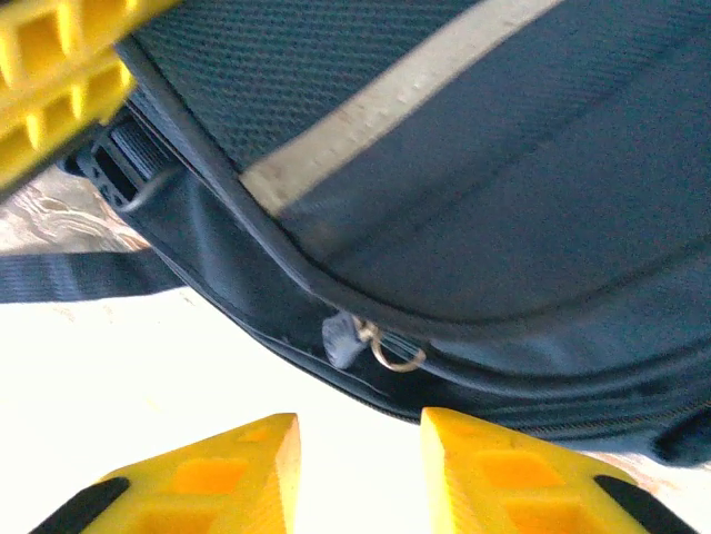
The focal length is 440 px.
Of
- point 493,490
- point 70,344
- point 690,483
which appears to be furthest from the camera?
point 70,344

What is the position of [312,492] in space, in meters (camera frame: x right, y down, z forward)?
(-0.022, 0.110, 0.211)

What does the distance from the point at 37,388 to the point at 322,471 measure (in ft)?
0.51

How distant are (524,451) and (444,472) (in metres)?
0.01

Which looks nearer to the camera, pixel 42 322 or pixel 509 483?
pixel 509 483

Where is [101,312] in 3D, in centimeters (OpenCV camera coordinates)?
(-13.1, 2.3, 22.0)

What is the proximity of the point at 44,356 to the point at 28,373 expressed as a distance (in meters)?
0.01

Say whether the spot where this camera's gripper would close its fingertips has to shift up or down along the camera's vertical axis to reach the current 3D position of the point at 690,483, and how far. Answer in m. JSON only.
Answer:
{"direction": "down", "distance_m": 0.062}

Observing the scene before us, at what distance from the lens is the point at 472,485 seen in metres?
0.06

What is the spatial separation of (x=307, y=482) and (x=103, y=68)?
19.4 cm

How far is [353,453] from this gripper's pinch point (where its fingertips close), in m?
0.13

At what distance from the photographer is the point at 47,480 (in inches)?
8.83

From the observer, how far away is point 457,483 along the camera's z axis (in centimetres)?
6.3

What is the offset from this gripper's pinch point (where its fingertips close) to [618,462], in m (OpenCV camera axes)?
(0.118, 0.053, 0.103)

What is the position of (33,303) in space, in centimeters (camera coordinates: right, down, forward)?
(-16.8, 1.9, 22.3)

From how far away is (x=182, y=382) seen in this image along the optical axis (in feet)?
0.71

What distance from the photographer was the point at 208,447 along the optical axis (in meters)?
0.07

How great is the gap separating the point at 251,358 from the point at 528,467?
0.16 meters

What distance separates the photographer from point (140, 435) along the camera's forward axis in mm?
219

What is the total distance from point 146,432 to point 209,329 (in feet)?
0.21

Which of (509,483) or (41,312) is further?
(41,312)

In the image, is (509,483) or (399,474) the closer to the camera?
(509,483)

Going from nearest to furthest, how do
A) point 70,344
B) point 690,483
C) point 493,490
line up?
point 493,490, point 690,483, point 70,344

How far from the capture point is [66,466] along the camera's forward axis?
223 millimetres

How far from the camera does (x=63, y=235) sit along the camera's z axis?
22.1cm

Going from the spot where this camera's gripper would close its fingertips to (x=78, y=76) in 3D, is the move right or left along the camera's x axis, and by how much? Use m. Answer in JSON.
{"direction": "left", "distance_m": 0.052}

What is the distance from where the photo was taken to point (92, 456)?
22.2cm
